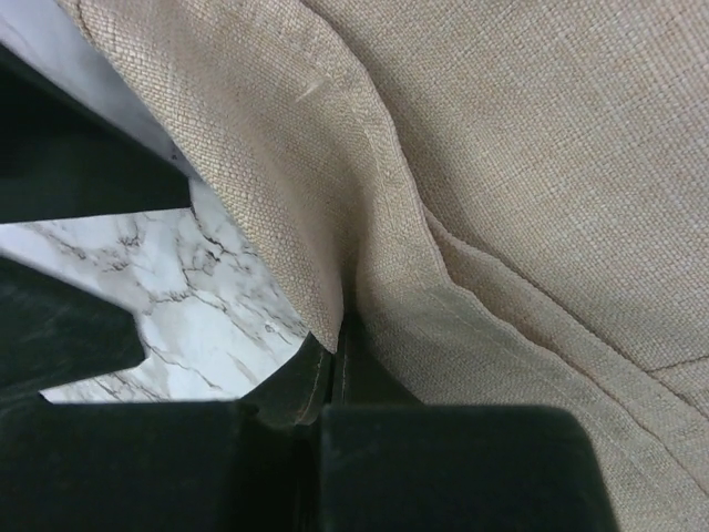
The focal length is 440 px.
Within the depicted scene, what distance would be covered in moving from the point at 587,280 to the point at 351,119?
7.1 centimetres

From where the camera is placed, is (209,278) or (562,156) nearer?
(562,156)

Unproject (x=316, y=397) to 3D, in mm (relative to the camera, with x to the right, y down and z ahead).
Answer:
(-8, 24, 81)

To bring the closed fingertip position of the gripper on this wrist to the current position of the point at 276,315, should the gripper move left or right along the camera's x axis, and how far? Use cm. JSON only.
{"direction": "left", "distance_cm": 2.6}

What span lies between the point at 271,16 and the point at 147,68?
32 millimetres

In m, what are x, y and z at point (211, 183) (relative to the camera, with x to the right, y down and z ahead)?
(-0.031, -0.018, 0.091)

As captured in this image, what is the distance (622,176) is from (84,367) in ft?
0.39

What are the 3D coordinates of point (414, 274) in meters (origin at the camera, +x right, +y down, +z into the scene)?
(0.014, 0.002, 0.110)

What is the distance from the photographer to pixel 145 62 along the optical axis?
0.08 m

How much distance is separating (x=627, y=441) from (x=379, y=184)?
9.7 cm

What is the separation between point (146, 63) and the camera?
0.08 metres

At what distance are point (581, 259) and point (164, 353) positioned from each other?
200mm

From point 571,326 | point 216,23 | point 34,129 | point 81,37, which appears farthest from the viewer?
point 81,37

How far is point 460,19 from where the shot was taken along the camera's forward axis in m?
0.10

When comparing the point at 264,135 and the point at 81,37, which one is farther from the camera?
the point at 81,37

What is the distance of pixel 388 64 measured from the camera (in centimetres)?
10.6

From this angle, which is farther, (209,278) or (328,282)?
(209,278)

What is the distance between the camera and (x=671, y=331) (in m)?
0.10

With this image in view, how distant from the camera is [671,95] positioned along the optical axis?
0.291 feet

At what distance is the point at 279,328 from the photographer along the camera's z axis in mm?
175

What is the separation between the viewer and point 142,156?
145 mm

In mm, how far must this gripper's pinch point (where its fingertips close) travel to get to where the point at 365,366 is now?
51

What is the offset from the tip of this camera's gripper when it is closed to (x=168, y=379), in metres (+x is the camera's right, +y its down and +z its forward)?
(-0.095, 0.040, 0.082)

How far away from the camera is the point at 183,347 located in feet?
0.70

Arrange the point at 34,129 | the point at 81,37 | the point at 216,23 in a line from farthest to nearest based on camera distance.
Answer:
1. the point at 81,37
2. the point at 34,129
3. the point at 216,23

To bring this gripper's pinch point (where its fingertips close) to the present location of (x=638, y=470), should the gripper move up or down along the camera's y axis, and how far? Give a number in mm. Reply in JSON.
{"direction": "down", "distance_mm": 37}

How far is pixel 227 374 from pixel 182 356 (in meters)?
0.03
